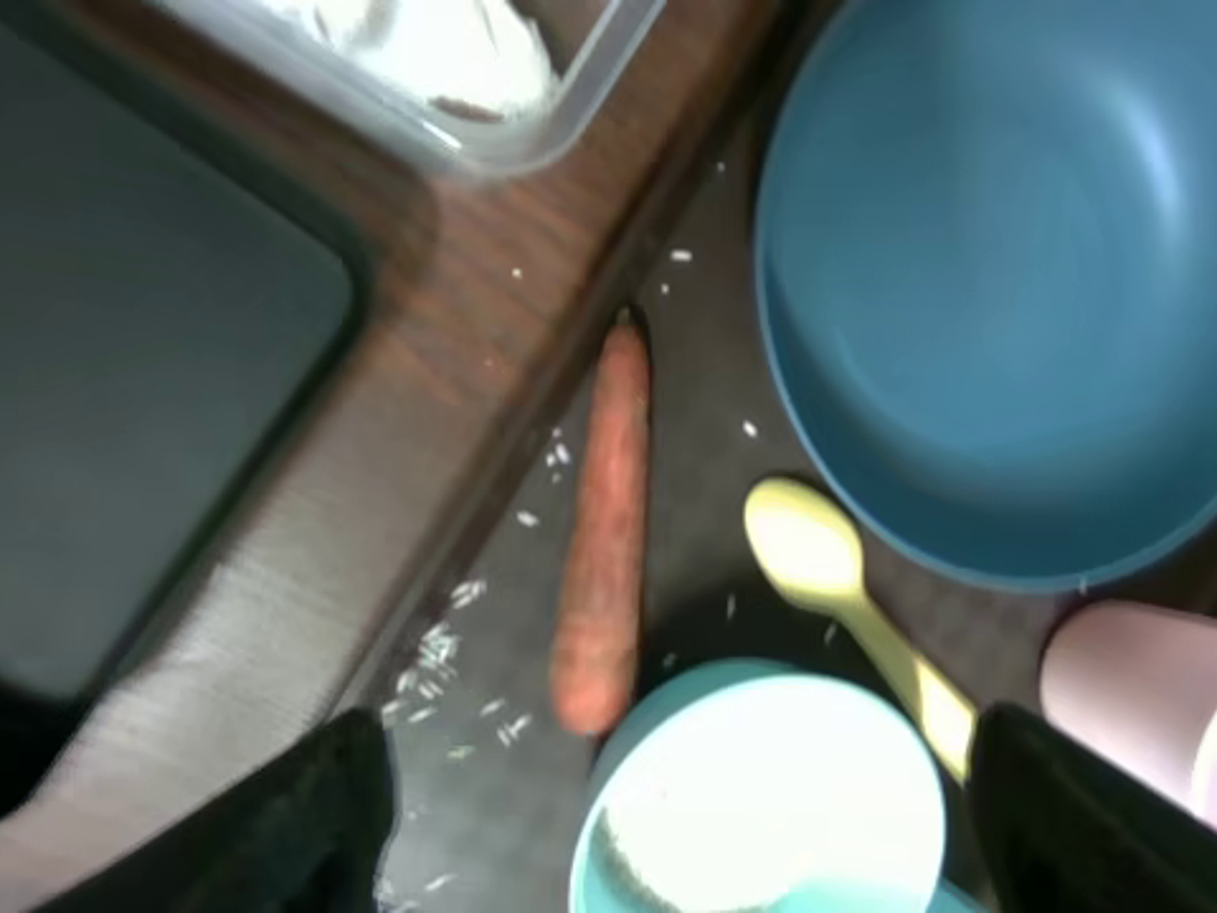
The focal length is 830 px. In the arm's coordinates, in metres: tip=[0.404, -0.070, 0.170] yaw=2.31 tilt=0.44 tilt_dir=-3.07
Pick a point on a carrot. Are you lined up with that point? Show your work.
Carrot: at (599, 559)
Where the gripper would land: (516, 501)
Gap right in the image ≈ 0.023 m
Gap up in the image ≈ -0.015 m
Image right, in the arm's axes = (cos(yaw), sin(yaw)) = (cos(2.31), sin(2.31)) = (-0.674, 0.739)
Image up, in the arm's axes = (-sin(yaw), cos(yaw)) = (-0.739, -0.674)
Move = gap right × image right + gap up × image up = 0.023 × (-0.674, 0.739) + (-0.015) × (-0.739, -0.674) = (-0.004, 0.027) m
New position = tip + move = (0.404, -0.070) + (-0.004, 0.027) = (0.400, -0.043) m
Length of the move = √((-0.004)² + 0.027²) = 0.027 m
Lined up (within 0.02 m)? 0.027 ≥ 0.02, so no
